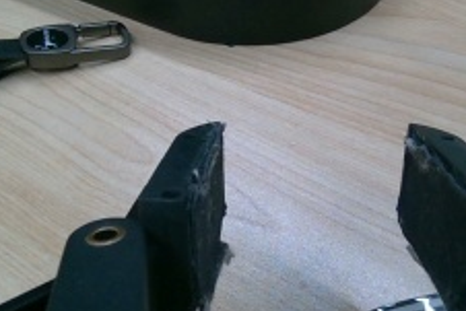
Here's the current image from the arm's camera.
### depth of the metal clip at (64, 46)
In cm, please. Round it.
about 18 cm

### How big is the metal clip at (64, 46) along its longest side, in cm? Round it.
about 4 cm

